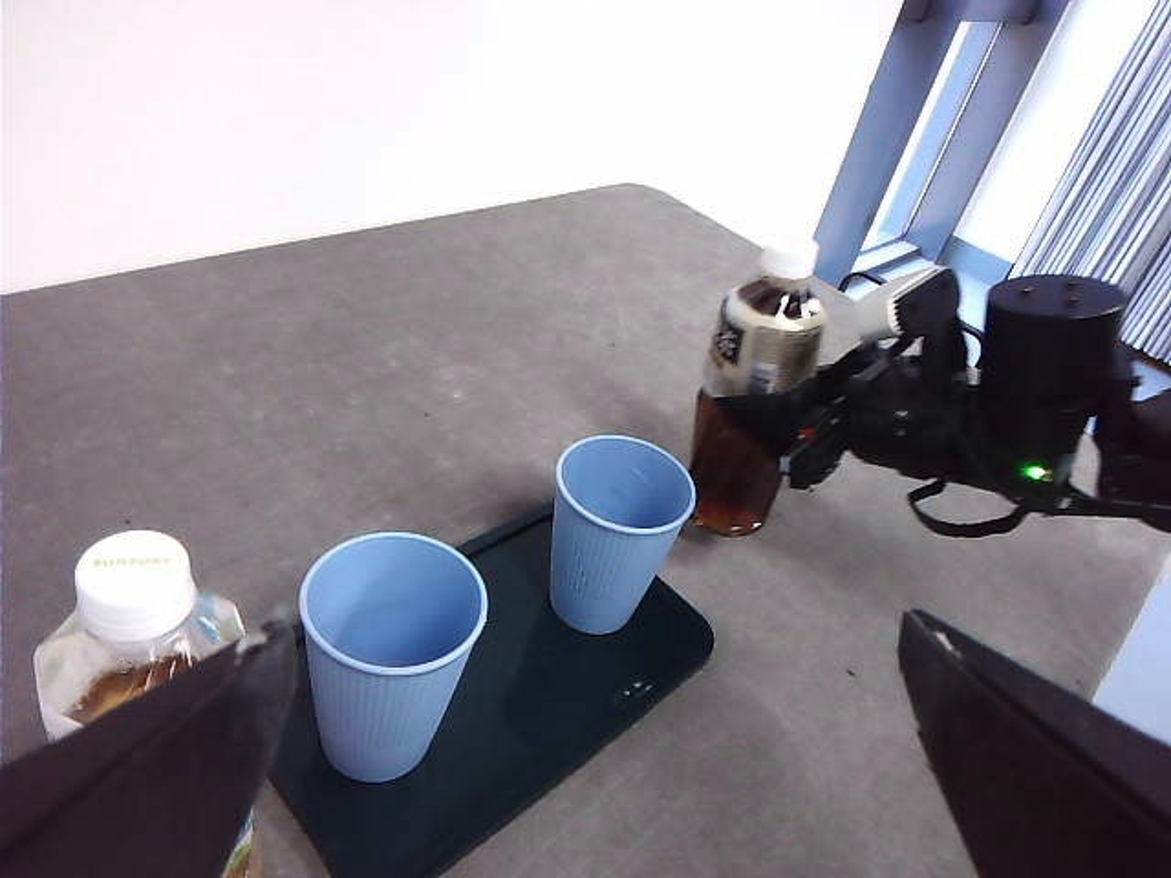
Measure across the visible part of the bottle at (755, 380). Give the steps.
True span ≈ 20.9 cm
Edge pixels: (713, 530), (795, 243)
Apparent span = √((795 − 713)² + (530 − 243)²) = 298 px
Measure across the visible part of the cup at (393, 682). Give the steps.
True span ≈ 12.4 cm
Edge pixels: (393, 533), (393, 778)
Apparent span = 778 − 533 = 245 px
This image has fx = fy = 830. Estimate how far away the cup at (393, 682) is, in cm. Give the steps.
Depth = focal length × true span / apparent span = 830 × 12.4 / 245 = 42.0 cm
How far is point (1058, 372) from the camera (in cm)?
41.6
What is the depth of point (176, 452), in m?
0.58
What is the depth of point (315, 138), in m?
0.79
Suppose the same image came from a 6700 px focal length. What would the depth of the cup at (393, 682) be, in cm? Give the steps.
Depth = focal length × true span / apparent span = 6700 × 12.4 / 245 = 339.1 cm
